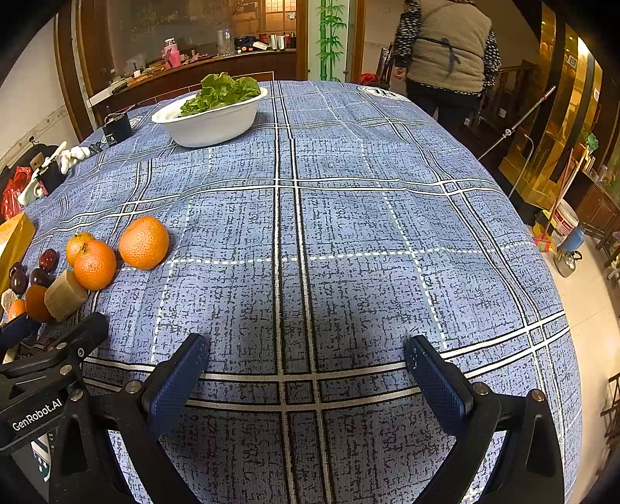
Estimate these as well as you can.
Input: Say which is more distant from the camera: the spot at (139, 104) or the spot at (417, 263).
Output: spot at (139, 104)
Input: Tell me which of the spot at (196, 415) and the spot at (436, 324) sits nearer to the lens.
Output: spot at (196, 415)
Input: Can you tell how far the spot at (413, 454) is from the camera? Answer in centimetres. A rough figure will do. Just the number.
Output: 8
